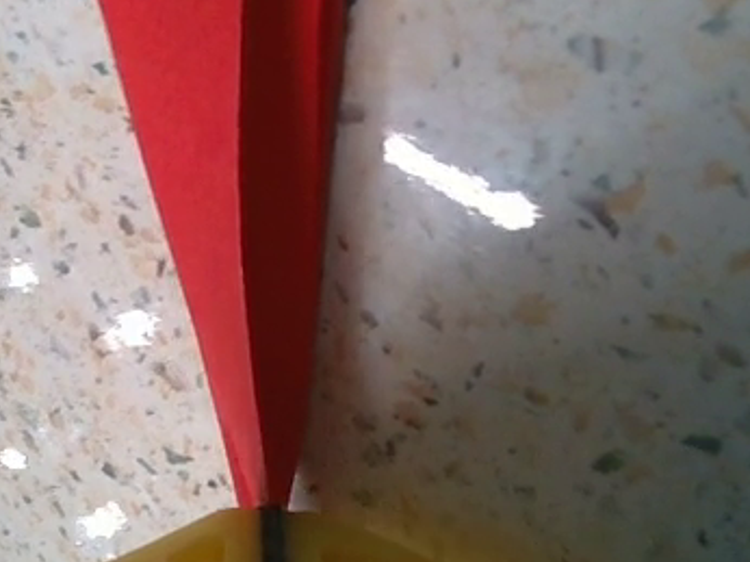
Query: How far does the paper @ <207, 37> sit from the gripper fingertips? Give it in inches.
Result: From the fingertips, the distance to the paper @ <207, 37> comes to 2 in.
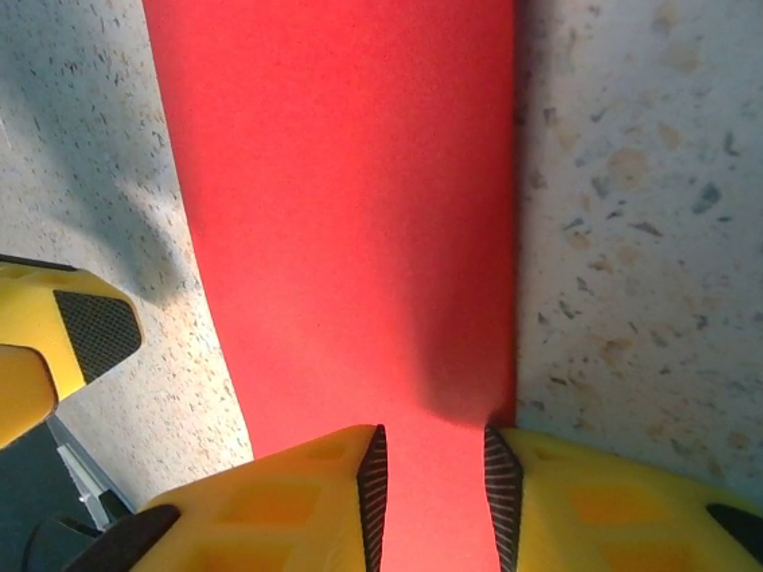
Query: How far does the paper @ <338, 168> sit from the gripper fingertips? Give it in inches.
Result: From the fingertips, the distance to the paper @ <338, 168> comes to 2 in.
